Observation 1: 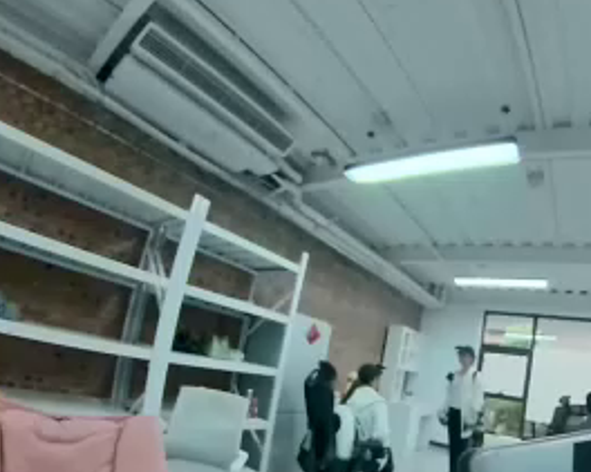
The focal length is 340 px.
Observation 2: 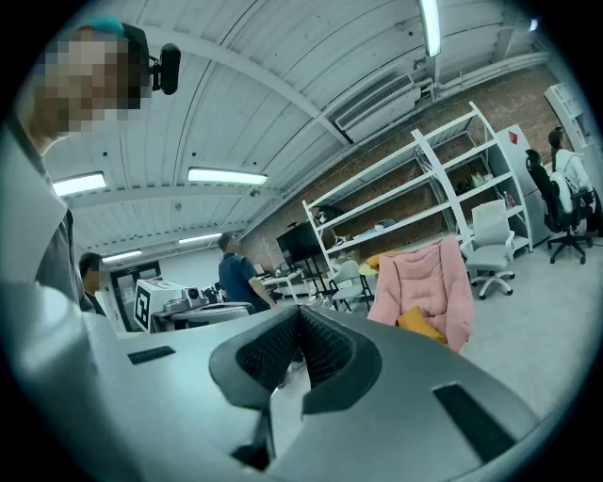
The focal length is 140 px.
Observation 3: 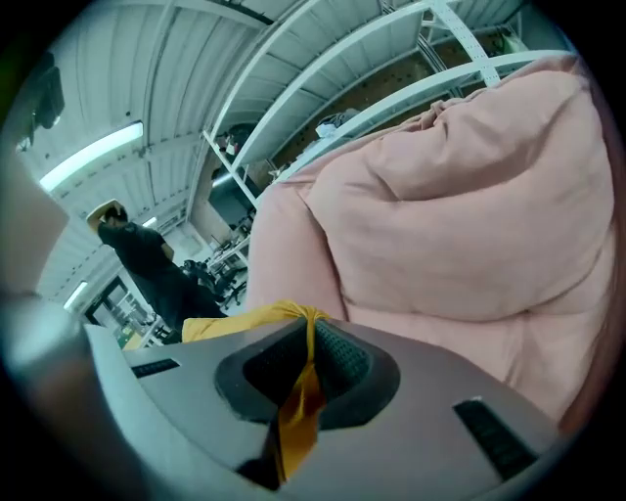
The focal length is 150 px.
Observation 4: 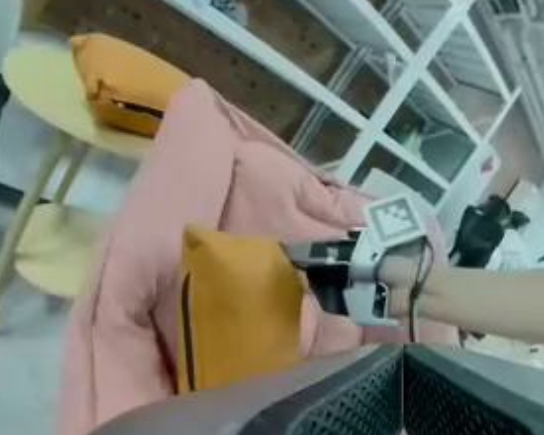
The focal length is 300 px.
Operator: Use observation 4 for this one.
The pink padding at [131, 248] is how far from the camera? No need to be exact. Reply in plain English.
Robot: Close to 1 ft.
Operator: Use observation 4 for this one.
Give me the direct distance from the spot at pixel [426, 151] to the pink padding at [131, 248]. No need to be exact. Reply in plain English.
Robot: About 8 ft.
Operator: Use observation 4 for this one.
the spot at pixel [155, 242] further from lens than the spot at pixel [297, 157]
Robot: No.
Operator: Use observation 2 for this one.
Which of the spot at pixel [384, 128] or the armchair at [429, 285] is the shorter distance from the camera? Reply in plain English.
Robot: the armchair at [429, 285]
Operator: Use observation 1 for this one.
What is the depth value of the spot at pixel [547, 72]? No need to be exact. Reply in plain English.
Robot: Approximately 5 ft.
